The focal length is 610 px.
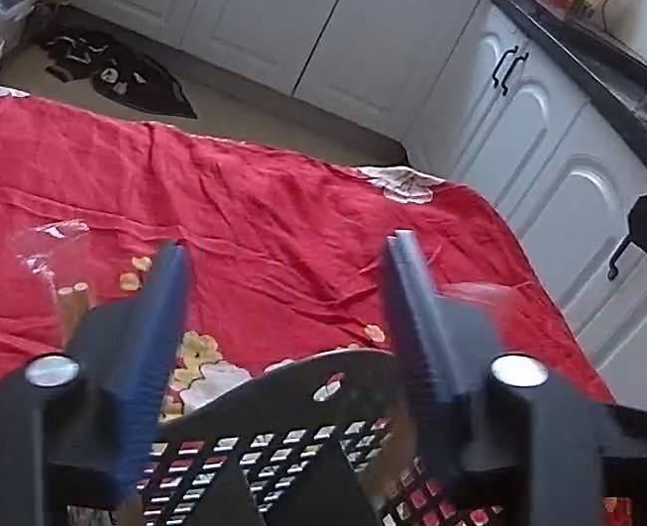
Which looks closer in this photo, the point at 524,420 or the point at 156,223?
the point at 524,420

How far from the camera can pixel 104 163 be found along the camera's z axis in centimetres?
48.0

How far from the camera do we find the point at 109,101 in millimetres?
1634

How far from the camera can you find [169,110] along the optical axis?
1749 mm

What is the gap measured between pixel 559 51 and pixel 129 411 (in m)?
1.349

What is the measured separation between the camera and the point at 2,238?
14.58 inches

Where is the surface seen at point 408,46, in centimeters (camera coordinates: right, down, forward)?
(28.1, -68.4, 185.7)

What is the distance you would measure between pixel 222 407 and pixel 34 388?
0.134m

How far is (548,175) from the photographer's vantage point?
117.8 cm

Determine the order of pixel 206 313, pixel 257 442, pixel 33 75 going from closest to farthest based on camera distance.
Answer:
pixel 257 442 < pixel 206 313 < pixel 33 75

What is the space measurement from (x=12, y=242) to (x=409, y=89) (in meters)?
1.756

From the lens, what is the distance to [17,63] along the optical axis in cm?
153.1

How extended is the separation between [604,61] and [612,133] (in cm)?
48.9

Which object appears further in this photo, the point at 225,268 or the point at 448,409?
the point at 225,268

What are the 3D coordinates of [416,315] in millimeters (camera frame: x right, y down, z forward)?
(15, 9, 100)

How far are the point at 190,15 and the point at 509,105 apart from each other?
1.045 m

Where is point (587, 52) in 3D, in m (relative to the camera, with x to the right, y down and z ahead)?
(0.634, -0.463, 1.291)

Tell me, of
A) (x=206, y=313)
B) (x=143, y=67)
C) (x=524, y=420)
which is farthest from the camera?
(x=143, y=67)

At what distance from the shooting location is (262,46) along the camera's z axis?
1865 mm

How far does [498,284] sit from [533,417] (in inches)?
21.88

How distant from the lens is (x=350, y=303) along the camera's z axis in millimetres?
490

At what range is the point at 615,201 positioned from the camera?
95.4 cm

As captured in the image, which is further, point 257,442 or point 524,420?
point 257,442
